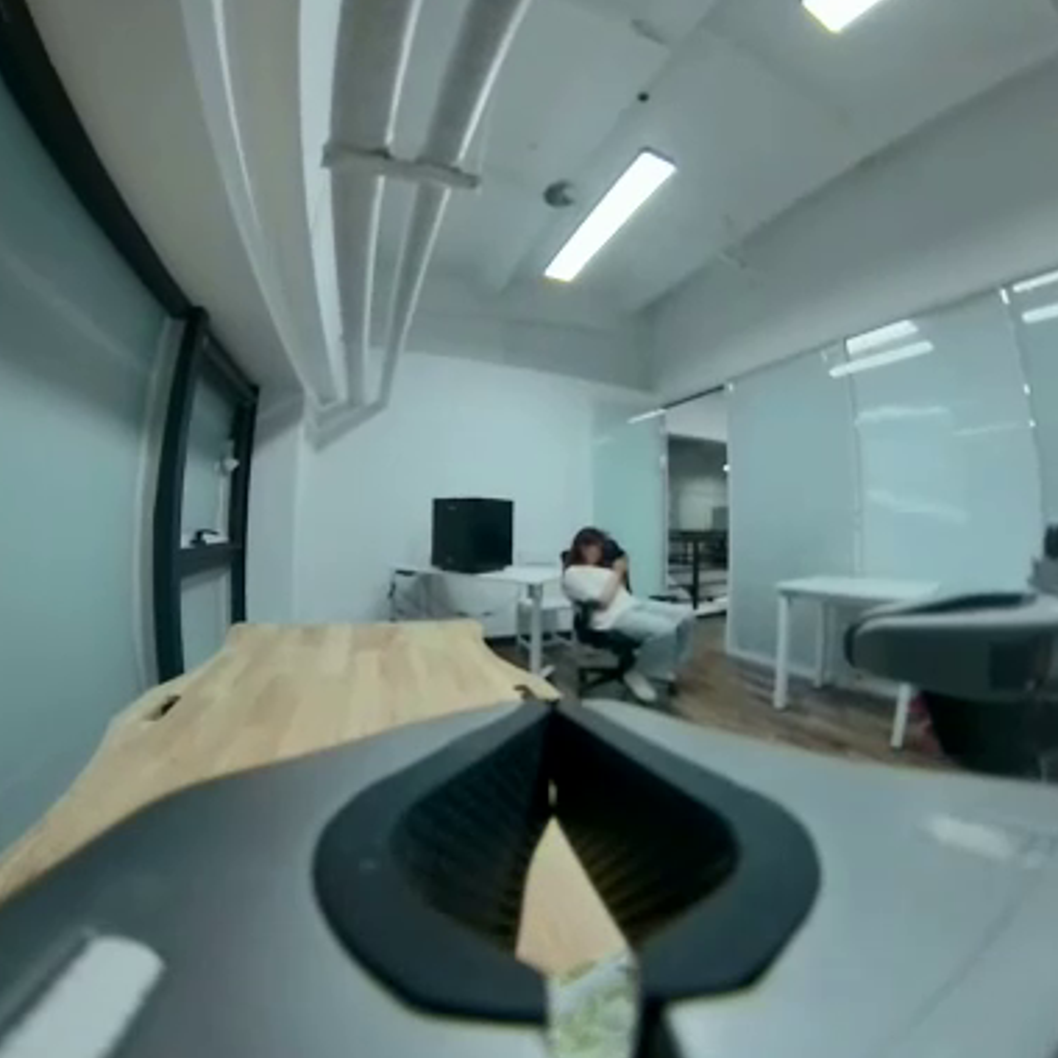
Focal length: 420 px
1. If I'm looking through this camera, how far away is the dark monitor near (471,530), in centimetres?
275.2 centimetres.
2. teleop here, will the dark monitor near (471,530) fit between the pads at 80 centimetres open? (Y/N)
Y
